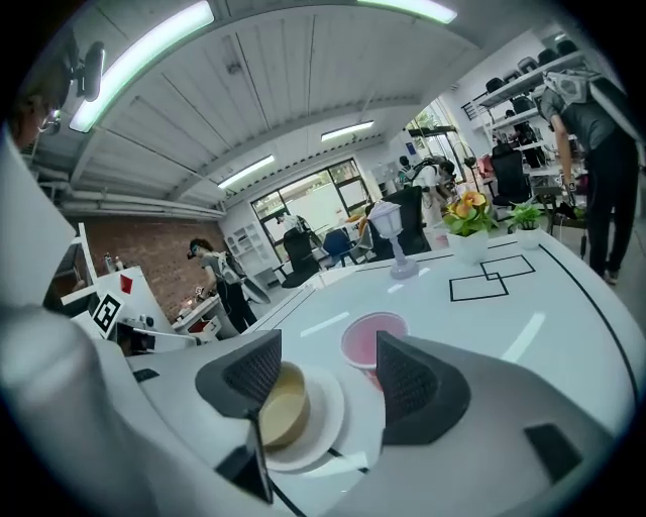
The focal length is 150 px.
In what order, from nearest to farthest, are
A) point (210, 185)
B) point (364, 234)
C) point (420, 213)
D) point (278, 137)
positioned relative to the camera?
point (420, 213) < point (364, 234) < point (278, 137) < point (210, 185)

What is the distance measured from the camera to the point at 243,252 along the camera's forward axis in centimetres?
392.8

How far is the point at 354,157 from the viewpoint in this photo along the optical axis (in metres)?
3.936

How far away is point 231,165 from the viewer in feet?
8.022

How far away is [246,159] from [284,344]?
11.267 feet

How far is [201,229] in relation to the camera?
10.130 feet

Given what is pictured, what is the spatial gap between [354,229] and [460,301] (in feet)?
11.004

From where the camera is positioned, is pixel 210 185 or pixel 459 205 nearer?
pixel 459 205

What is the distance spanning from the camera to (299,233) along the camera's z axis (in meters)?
2.276

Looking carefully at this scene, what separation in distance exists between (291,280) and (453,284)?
2.117m

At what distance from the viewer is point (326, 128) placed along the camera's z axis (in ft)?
8.760

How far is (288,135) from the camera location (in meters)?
2.378

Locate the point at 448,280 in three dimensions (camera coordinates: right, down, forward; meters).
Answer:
(0.246, 0.042, 0.249)

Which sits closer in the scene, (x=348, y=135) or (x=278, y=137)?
(x=278, y=137)

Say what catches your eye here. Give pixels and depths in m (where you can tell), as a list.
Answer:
- white saucer (325, 412)
- pink cup (370, 337): 0.159 m

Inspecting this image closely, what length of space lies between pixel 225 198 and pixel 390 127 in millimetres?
5031

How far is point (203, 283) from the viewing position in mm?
2566

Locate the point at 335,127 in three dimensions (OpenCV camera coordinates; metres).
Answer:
(0.272, -2.884, 2.733)
